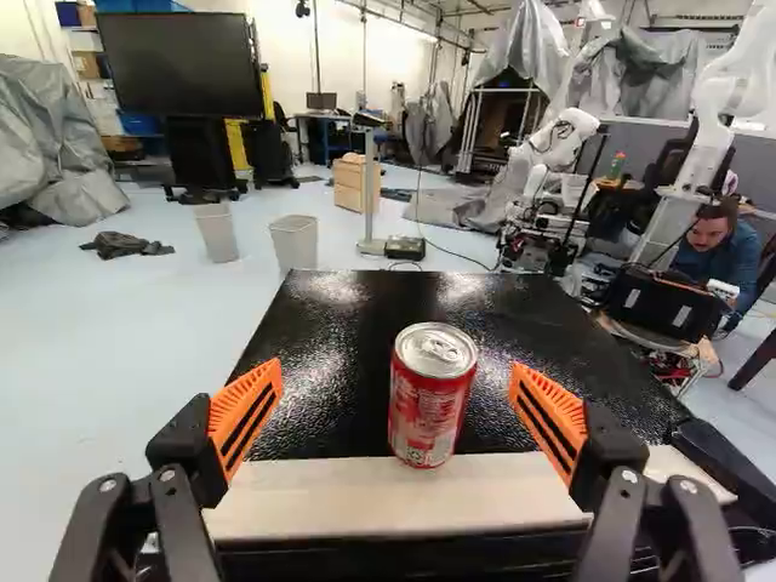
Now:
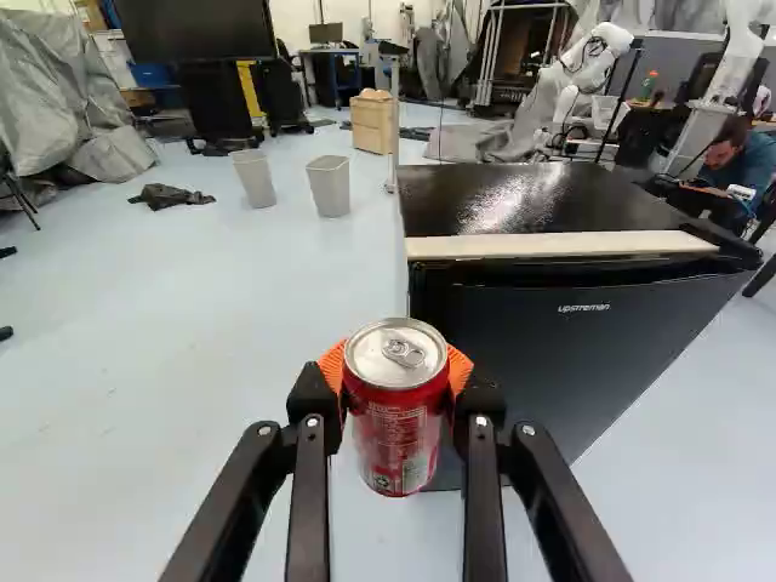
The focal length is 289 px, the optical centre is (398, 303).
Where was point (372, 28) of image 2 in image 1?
[366, 100]
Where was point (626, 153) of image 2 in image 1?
[596, 228]
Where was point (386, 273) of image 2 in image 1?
hidden
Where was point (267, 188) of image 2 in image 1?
[229, 243]
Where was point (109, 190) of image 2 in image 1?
[66, 234]
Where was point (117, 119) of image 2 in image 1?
[90, 163]
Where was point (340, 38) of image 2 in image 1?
[333, 106]
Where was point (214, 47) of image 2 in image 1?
[200, 105]
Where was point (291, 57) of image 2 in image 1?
[287, 119]
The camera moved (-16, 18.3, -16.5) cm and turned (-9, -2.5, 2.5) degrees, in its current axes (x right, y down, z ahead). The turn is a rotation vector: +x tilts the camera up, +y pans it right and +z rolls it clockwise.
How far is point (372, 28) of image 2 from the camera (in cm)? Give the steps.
In image 1: (366, 100)
Lens distortion: small
With the camera's turn undone = (366, 100) rotated by (9, 2.5, -2.5) degrees = (364, 26)
Disparity in x = 364 - 372 = -8 px, too small to triangulate
Depth by eye ~ 672.1 cm
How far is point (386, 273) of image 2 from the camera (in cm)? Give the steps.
In image 1: hidden, so can't triangulate
Depth by eye ~ 168.8 cm
